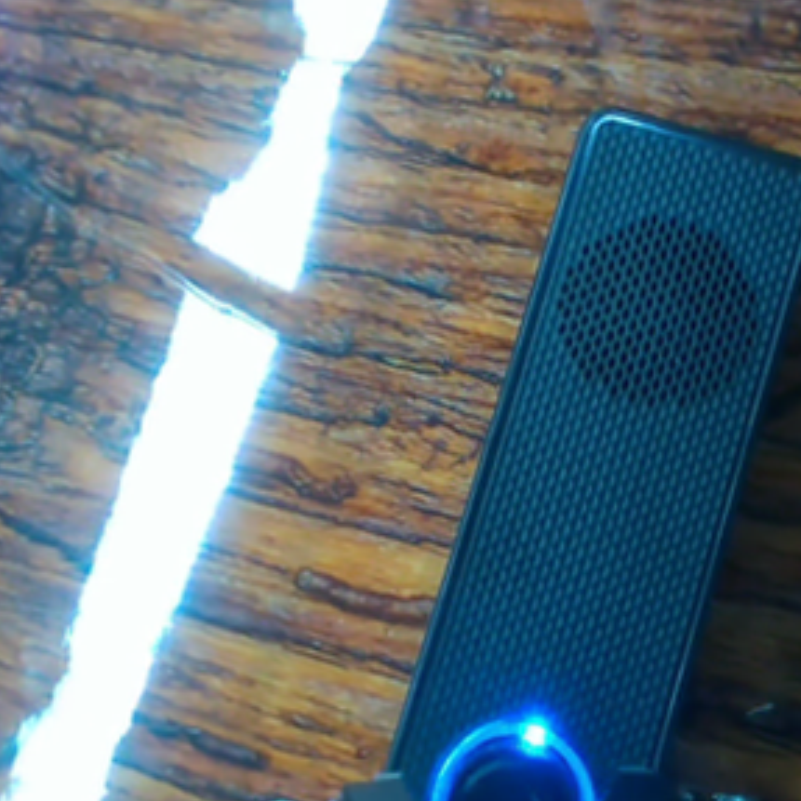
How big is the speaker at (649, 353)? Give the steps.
Physical size ~ 14.3 cm
Endpoints: (529, 752), (714, 138)
Apparent size = sqrt((714 - 529)**2 + (752 - 138)**2) = 641 px
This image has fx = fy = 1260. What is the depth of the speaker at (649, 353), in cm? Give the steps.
Distance = focal length * physical size / apparent size = 1260 * 14.3 / 641 = 28.1 cm
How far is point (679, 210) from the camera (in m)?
0.284
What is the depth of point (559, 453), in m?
0.280
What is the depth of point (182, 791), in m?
0.347
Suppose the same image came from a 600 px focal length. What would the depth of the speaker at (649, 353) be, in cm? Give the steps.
Distance = focal length * physical size / apparent size = 600 * 14.3 / 641 = 13.4 cm
